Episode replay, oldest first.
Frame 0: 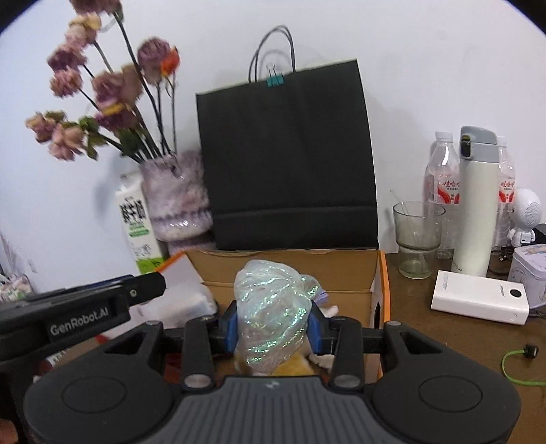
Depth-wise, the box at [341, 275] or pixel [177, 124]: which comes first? the box at [341, 275]
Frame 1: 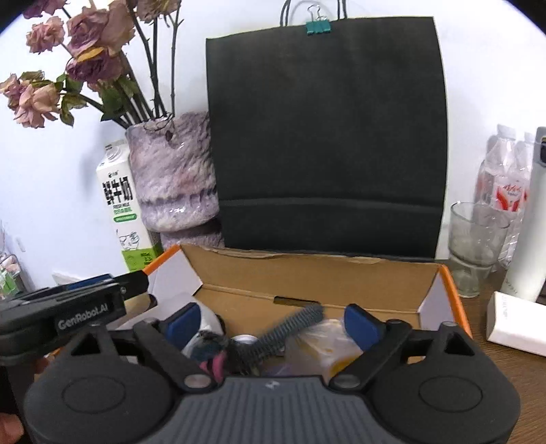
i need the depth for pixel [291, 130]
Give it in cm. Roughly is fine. around 24 centimeters
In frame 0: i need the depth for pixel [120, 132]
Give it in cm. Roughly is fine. around 36 centimeters
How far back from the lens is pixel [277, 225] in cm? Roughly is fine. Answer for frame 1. around 29 centimeters
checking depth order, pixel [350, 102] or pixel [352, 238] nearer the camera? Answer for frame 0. pixel [350, 102]
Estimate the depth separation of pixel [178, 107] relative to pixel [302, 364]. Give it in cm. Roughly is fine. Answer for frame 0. around 24 centimeters
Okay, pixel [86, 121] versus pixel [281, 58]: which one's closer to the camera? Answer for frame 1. pixel [281, 58]
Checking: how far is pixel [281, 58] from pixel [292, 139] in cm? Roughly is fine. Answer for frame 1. around 9 centimeters
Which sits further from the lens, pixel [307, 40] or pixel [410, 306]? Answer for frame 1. pixel [410, 306]
